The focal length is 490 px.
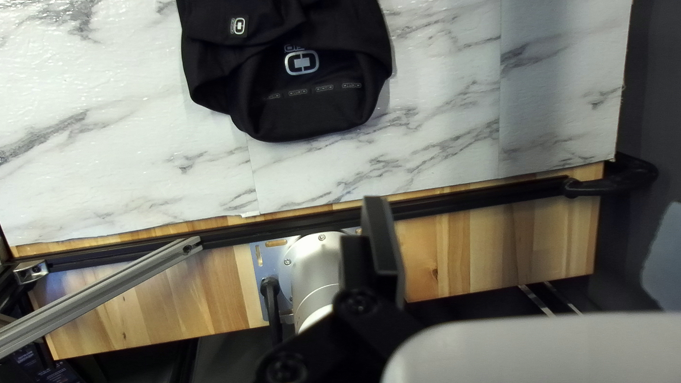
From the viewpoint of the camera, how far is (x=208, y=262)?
0.628 m

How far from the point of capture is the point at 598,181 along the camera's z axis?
2.085 feet

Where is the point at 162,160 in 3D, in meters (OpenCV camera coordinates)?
(-0.209, -0.036, 0.567)

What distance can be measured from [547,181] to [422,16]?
0.878 feet

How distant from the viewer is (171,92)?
1.776 feet

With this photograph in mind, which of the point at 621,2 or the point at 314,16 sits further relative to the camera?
the point at 621,2

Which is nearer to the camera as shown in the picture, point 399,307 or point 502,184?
point 399,307

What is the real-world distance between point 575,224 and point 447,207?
188 mm

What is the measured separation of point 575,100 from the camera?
610 mm

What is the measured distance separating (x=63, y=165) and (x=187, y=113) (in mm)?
156

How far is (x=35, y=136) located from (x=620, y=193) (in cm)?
71.2

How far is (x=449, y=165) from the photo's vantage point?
0.619 m

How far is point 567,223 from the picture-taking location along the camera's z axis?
67.7 cm

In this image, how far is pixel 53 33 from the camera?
505 mm

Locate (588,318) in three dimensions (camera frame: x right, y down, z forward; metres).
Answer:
(0.039, 0.020, 0.079)

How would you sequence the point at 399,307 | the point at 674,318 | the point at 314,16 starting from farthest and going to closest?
the point at 314,16, the point at 399,307, the point at 674,318

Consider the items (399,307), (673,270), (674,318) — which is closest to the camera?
(674,318)

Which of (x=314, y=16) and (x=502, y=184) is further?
(x=502, y=184)

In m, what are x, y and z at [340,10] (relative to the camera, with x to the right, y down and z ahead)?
(0.000, -0.184, 0.507)

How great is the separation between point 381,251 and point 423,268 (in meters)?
0.572

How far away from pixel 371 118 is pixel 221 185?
196 mm

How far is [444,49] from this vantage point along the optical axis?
56.8 cm

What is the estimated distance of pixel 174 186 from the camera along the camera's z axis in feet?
1.901
